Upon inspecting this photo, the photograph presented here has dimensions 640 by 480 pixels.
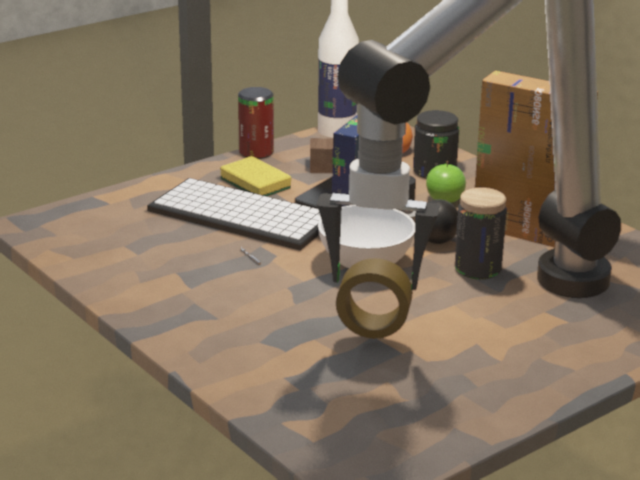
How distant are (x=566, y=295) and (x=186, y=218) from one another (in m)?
0.651

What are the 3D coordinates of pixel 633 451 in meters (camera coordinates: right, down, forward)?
(0.702, 0.473, 3.012)

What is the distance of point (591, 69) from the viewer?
6.221 feet

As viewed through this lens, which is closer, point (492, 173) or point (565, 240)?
point (565, 240)

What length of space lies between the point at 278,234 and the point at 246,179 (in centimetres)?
20.4

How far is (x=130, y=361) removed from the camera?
10.896ft

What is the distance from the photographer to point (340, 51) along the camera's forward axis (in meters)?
2.532

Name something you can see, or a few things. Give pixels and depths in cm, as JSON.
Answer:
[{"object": "bowl", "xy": [372, 234], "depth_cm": 219.6}]

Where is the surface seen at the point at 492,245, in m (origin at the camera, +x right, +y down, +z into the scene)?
(0.266, 0.008, 2.076)

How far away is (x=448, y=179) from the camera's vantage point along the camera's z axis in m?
2.315

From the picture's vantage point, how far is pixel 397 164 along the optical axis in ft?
5.901

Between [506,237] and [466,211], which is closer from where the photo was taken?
[466,211]

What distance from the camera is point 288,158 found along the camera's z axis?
2.519 m

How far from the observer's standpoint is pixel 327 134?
261.5 cm

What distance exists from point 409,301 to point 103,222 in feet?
2.081

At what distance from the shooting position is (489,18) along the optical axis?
1.771m

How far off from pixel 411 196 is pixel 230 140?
2.313m
